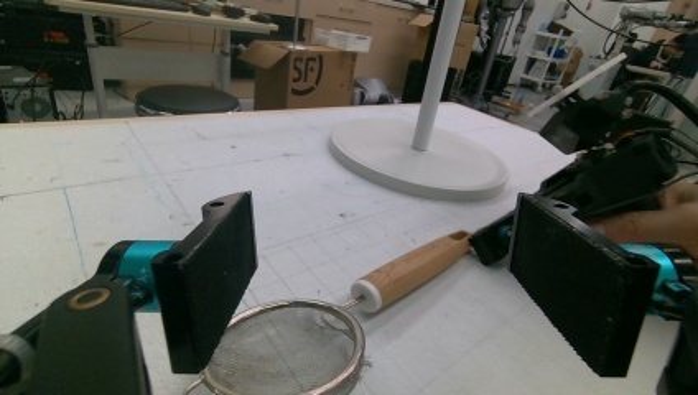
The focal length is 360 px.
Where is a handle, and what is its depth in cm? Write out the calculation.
Location: (400, 275)
Edge pixels: (405, 255), (420, 284)
Size in the image = √((420 - 405)² + (284 - 255)²) = 33 px
Real size ≈ 2.0 cm
Depth = focal length · real size / size in the image = 360 · 2.0 / 33 = 21.8 cm
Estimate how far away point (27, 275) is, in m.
0.187
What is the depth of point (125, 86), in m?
1.999
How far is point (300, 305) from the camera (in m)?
0.195
